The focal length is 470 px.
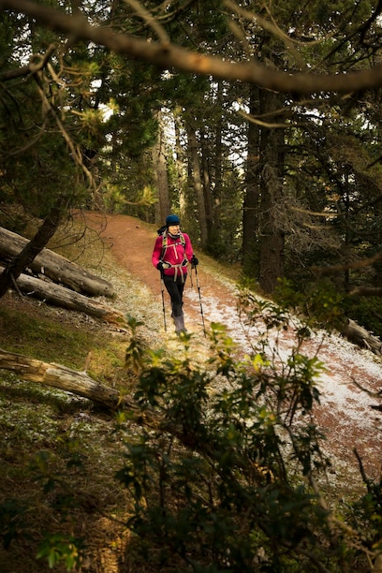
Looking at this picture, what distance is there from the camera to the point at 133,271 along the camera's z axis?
17.0 meters

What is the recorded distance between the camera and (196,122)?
18.9 m

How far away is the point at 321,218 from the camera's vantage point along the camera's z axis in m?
14.7

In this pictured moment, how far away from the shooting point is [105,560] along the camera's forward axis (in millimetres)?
3455

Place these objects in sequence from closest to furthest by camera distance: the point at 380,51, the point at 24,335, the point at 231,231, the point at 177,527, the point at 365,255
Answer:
the point at 177,527, the point at 24,335, the point at 380,51, the point at 365,255, the point at 231,231

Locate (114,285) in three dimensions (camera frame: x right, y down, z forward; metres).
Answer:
(-2.48, -0.05, 15.25)

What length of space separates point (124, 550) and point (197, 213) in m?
25.9

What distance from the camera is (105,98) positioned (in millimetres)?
6591

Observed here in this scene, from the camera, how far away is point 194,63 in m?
1.51

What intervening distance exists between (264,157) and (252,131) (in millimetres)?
5349

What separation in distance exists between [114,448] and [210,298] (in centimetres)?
948

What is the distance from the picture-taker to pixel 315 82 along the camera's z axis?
55.7 inches

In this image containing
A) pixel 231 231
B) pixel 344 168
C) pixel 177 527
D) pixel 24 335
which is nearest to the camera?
pixel 177 527

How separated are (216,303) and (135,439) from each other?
8.73 meters

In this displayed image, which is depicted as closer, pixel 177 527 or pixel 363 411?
pixel 177 527

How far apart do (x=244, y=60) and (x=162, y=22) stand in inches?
374

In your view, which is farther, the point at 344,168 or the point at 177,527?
the point at 344,168

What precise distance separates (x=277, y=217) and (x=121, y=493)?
1059cm

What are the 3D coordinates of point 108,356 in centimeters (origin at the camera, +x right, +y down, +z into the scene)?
(-148, 124, 839)

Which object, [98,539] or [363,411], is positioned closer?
[98,539]

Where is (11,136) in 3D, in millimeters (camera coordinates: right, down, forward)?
(-1281, -1073, 3349)

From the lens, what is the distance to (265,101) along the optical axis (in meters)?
14.3

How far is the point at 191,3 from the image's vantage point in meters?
2.75
